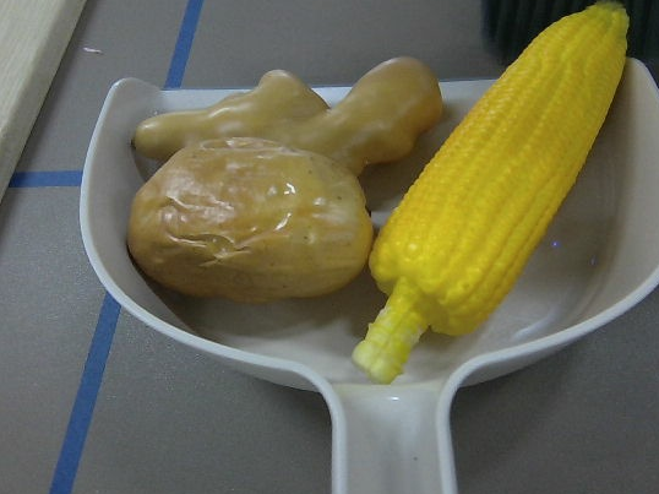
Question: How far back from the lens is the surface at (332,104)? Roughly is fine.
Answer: 10 in

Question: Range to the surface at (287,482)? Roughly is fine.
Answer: 9 in

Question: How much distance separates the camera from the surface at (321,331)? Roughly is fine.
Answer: 9 in

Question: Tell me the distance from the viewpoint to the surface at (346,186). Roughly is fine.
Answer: 8 in

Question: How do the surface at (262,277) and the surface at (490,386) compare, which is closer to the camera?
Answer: The surface at (262,277)

